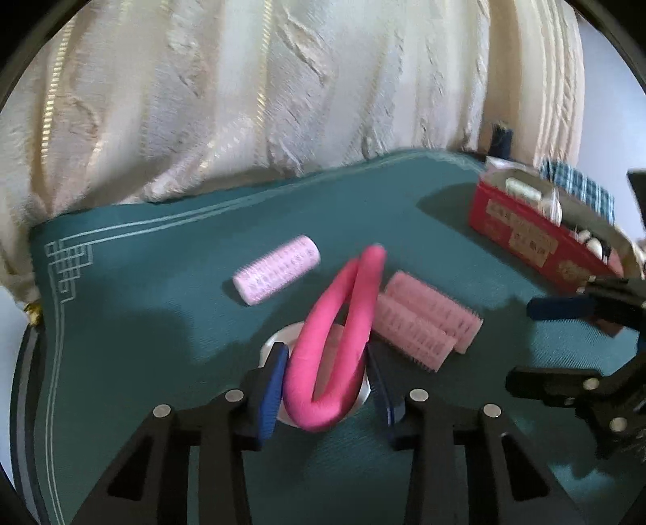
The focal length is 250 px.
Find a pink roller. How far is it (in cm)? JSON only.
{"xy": [357, 283], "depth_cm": 14.1}
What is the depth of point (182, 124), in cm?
20.9
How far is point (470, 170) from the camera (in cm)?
36.6
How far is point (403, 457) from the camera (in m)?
0.11
